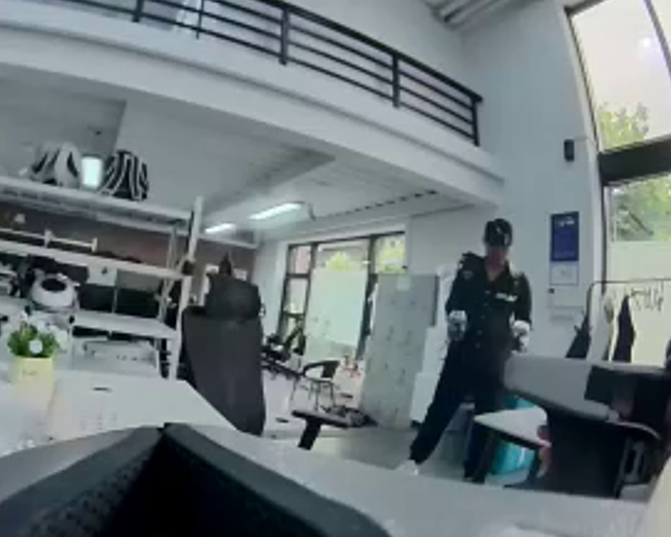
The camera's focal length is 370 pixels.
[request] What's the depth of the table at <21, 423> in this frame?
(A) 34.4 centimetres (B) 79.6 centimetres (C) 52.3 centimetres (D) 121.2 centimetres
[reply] (C)
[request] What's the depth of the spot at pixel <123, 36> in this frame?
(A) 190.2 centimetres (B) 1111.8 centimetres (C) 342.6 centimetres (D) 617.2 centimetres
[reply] (A)
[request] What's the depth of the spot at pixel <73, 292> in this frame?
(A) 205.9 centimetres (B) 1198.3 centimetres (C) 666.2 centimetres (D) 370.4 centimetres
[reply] (A)
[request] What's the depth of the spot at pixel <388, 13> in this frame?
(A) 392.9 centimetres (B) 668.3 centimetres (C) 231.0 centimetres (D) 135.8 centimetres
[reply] (A)
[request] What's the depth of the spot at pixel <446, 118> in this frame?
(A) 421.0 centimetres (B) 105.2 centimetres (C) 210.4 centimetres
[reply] (A)
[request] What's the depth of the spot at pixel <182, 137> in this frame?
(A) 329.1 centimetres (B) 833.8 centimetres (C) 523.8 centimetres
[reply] (A)
